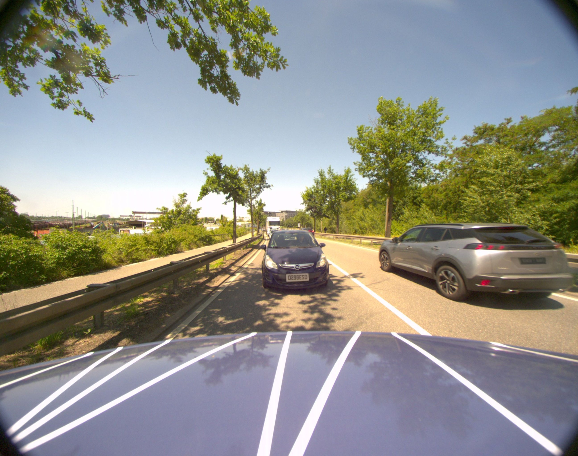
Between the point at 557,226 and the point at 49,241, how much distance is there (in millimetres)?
28514

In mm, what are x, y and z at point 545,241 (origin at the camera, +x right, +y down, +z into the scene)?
(3421, 150, 2718)

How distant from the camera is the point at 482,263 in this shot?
333 centimetres

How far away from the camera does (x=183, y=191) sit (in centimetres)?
1944

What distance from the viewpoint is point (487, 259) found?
10.9 ft

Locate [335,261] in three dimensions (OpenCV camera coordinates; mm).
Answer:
(2208, 1489, 9791)

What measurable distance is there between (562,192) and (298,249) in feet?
64.9

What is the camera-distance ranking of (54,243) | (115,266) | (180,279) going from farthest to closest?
(115,266)
(54,243)
(180,279)

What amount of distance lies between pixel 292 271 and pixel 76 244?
6910 millimetres

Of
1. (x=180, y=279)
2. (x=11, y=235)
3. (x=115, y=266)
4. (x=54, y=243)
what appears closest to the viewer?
(x=180, y=279)

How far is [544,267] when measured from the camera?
257 centimetres

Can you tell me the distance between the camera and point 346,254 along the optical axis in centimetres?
1203

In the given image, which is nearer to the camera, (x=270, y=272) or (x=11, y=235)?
(x=270, y=272)

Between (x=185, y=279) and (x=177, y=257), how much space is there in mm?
7184

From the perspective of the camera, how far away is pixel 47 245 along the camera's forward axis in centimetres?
550

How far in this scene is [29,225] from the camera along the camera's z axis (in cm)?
966

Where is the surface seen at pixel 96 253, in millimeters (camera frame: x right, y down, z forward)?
(-6494, 775, 6796)

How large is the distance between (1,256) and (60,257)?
1.11 meters

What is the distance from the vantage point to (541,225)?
1263 centimetres

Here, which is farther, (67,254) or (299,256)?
(67,254)

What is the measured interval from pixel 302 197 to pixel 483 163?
2653 centimetres

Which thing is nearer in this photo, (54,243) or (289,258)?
(289,258)

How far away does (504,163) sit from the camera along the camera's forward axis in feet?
44.3
